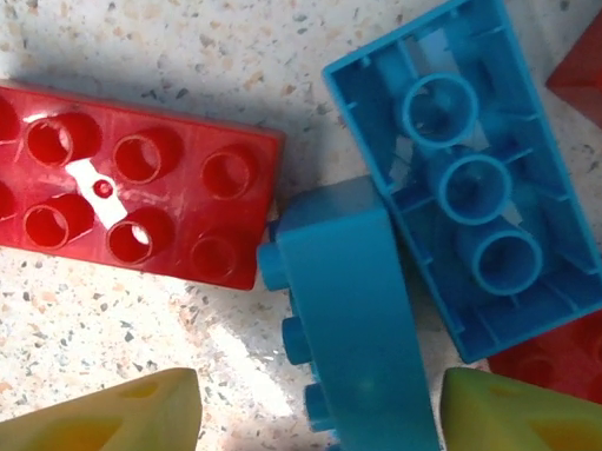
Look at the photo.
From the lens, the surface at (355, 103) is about 8.4 cm away.
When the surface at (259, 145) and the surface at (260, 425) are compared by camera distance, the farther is the surface at (260, 425).
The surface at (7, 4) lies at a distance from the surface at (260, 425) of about 11.7 cm.
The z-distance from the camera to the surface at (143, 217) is 8.9 cm.
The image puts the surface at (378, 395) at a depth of 8.2 cm.
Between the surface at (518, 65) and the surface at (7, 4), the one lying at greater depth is the surface at (7, 4).
